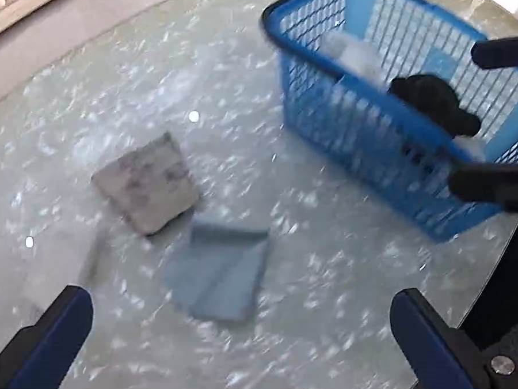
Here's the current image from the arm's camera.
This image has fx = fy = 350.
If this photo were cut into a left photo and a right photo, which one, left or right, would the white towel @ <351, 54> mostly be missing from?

Left

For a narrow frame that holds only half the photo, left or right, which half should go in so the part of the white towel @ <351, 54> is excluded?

Left

